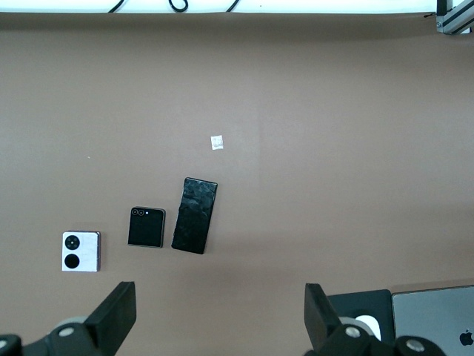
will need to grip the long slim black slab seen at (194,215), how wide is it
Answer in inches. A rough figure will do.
3 inches

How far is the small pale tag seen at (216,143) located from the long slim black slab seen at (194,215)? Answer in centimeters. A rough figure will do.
16 centimeters

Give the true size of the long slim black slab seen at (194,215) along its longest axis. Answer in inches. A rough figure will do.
6 inches

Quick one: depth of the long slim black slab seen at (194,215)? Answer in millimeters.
622 millimeters

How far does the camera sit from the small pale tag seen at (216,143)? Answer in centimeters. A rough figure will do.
63 centimeters

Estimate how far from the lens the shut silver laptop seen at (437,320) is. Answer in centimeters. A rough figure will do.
63 centimeters

